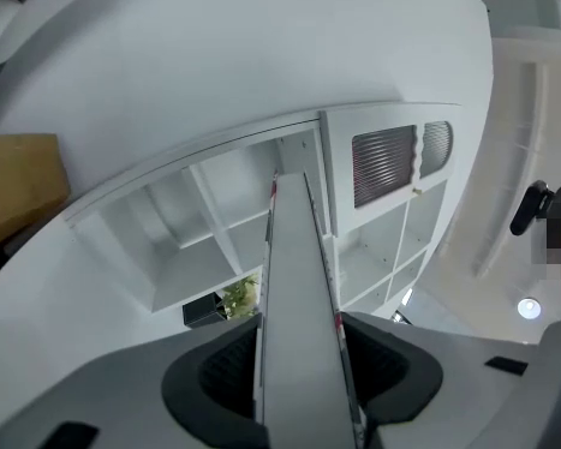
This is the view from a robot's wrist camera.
**Distance from camera: which is greater, point (189, 334) or point (317, 276)?**
Point (317, 276)

**So is point (298, 376) further from the camera than 1.2 inches, would you say?**
Yep

**Estimate the camera's range to point (308, 340). Use inches.**
Approx. 2.8 inches

**Taking depth into account, what's the distance between point (308, 340) and point (267, 342)? Use inches.**
Approx. 0.7 inches

**How far does the camera sit from point (370, 343)? Use inches.**
Approx. 2.3 inches

**So how far away from us is point (227, 334) in this picture? Use inches.**
Approx. 2.7 inches

**From this vantage point, how far off is point (267, 342)? Use inches.**
Approx. 2.9 inches

